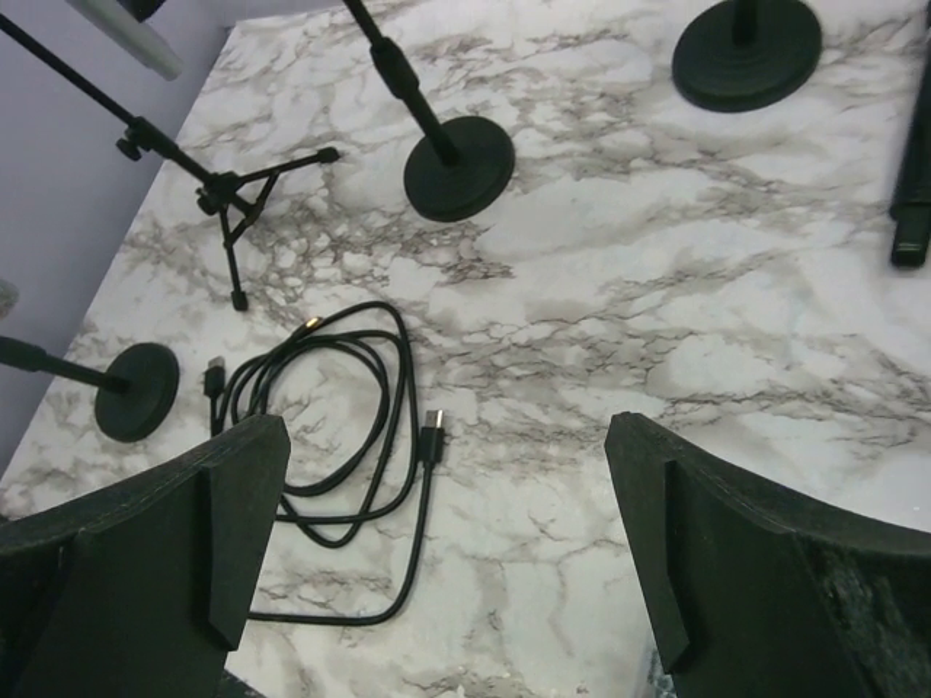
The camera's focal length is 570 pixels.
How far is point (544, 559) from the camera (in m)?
0.390
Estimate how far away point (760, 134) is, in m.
0.433
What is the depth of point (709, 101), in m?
0.452
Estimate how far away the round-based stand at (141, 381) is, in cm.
58.1
